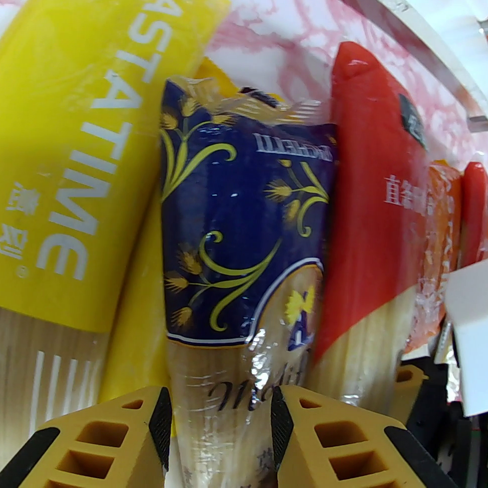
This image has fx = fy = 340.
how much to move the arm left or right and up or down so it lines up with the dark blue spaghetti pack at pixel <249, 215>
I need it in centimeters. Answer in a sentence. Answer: Go 1.5 cm right and 4.3 cm up.
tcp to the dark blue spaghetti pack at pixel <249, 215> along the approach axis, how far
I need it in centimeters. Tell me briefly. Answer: Roughly 2.6 cm.
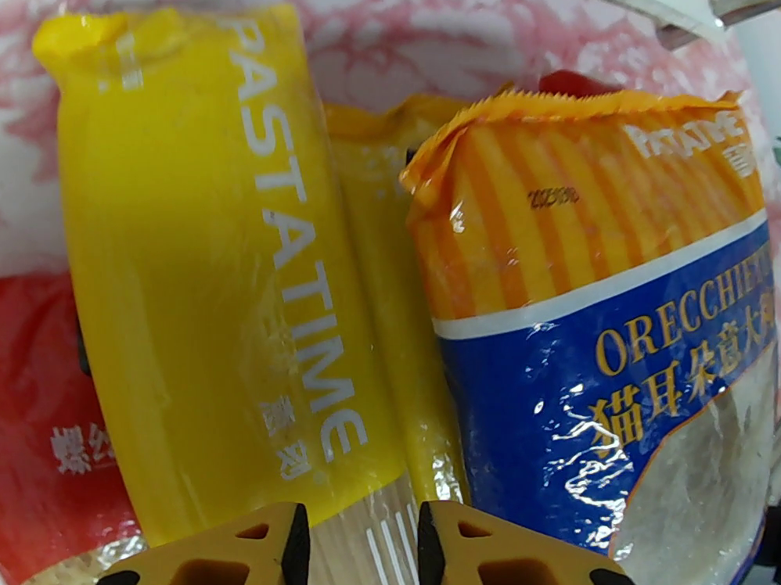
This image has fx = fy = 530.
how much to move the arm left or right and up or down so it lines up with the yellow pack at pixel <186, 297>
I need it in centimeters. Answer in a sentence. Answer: Go 3.4 cm left and 2.0 cm up.
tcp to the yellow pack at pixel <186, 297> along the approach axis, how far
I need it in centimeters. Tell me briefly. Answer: Roughly 4.5 cm.
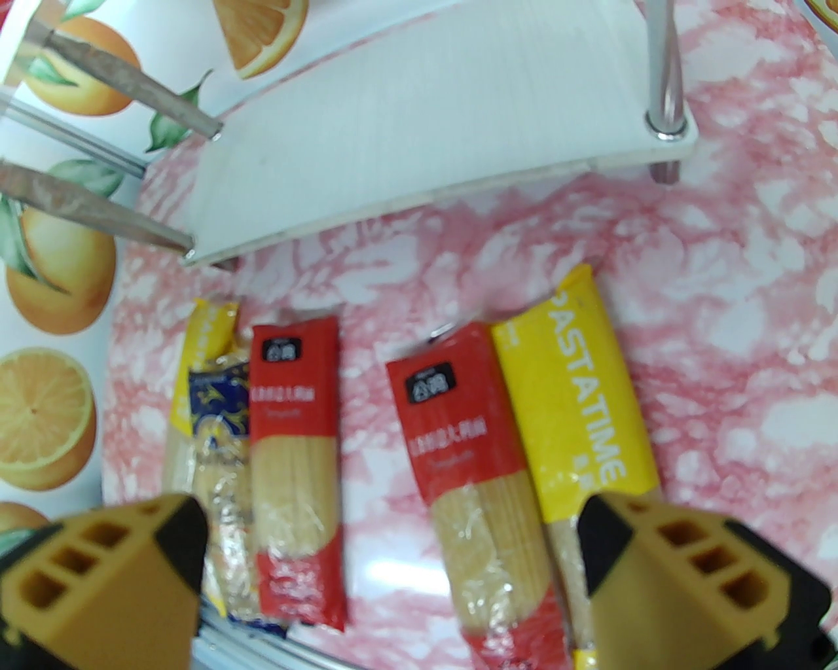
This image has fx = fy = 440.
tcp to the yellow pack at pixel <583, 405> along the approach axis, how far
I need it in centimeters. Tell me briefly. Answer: Roughly 13.4 cm.
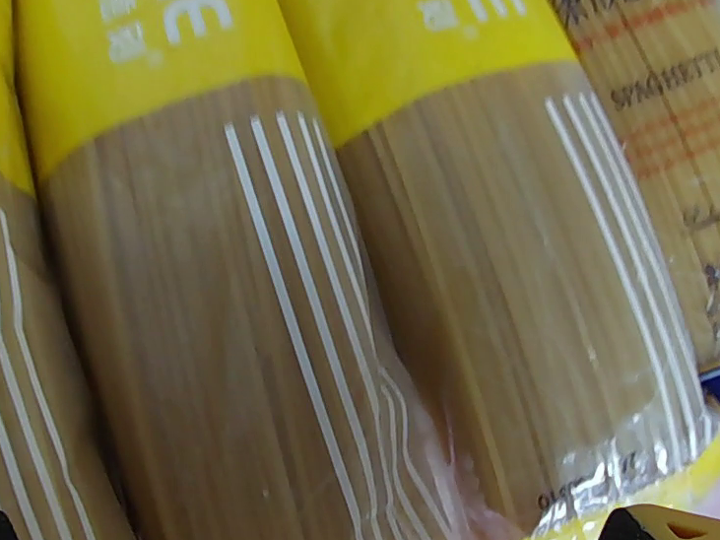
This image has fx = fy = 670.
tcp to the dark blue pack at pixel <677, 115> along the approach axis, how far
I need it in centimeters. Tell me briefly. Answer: Roughly 9.6 cm.
